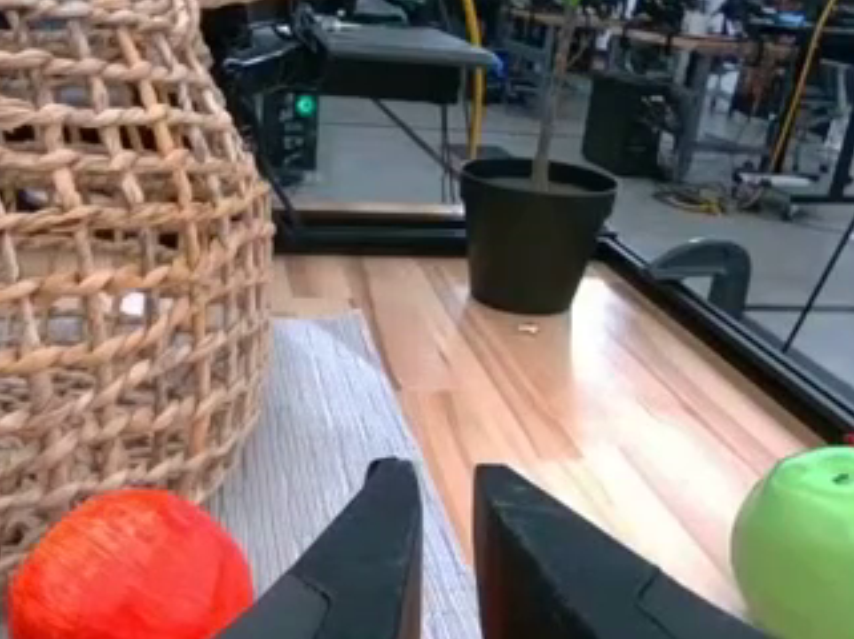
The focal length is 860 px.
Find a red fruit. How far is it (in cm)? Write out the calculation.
Location: (129, 589)
Opposite edges: (14, 581), (248, 581)
Size in pixels = 248 - 14 = 234 px
True size: about 6.7 cm
Depth = focal length * true size / size in pixels = 860 * 6.7 / 234 = 24.6 cm
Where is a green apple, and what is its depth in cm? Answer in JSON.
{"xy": [844, 544], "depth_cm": 30.3}
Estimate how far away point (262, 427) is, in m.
0.461
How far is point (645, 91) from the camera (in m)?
5.043
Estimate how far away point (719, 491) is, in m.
0.443
